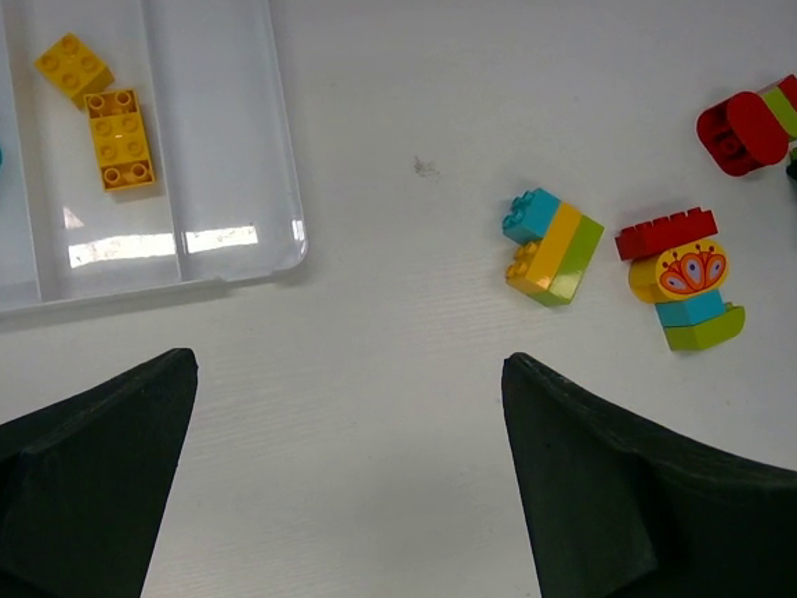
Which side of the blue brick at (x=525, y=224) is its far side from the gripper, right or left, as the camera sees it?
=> Right
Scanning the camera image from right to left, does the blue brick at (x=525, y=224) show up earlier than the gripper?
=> Yes
